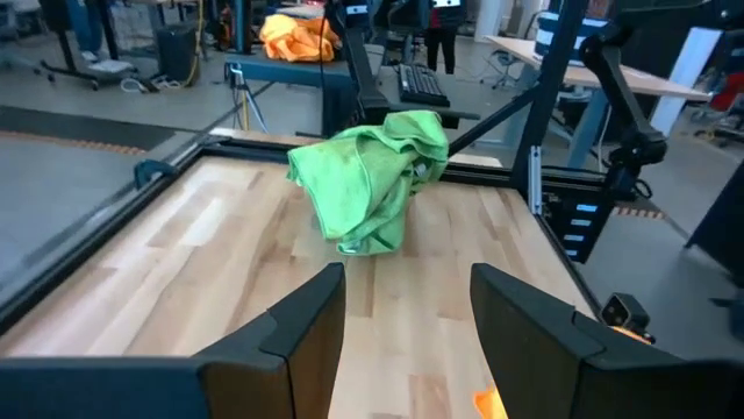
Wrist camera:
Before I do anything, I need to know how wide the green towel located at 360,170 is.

I'd say 9.1 inches.

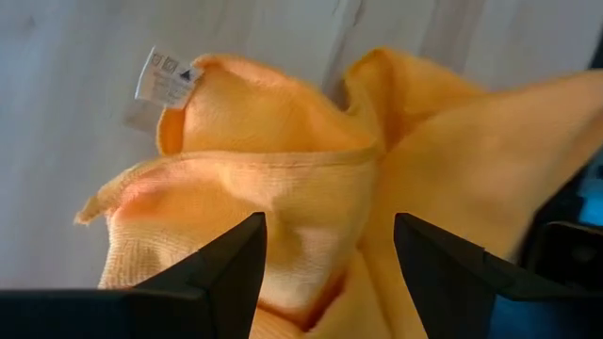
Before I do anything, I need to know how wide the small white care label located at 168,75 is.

I'd say 0.8 inches.

